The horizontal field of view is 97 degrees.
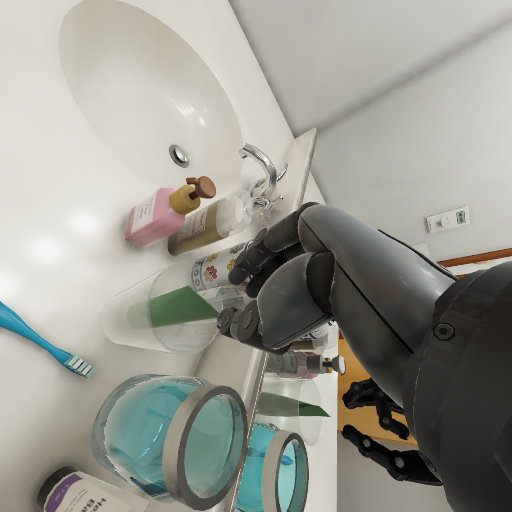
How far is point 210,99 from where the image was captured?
0.628 metres

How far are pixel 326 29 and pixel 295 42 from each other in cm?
10.9

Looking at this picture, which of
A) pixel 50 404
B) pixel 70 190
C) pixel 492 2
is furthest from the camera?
pixel 492 2

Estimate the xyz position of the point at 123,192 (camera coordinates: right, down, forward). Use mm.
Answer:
(-179, -86, 304)

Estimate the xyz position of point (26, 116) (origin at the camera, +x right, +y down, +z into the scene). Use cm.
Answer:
(-24.3, -14.8, 23.8)

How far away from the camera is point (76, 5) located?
323 mm

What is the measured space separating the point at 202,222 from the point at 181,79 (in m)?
0.515

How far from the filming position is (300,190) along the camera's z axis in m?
0.597

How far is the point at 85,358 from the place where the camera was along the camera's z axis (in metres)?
0.228

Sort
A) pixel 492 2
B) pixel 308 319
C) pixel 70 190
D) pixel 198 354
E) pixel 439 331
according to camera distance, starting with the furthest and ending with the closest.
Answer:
pixel 492 2
pixel 198 354
pixel 70 190
pixel 308 319
pixel 439 331

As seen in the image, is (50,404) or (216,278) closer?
(50,404)

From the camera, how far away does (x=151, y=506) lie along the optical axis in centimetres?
22.2

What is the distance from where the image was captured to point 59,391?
0.678 ft

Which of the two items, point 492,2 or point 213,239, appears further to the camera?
point 492,2

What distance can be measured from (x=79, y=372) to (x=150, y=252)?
0.155m

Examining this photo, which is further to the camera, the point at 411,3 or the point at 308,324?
the point at 411,3

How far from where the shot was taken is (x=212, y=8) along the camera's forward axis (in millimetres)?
674

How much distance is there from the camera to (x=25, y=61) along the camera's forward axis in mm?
249

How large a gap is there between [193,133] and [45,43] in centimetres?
38.2

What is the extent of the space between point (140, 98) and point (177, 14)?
0.685 feet

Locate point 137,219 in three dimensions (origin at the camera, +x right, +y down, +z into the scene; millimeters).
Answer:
(-144, -44, 273)

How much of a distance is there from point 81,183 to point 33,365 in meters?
0.194

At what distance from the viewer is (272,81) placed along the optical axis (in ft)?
3.015
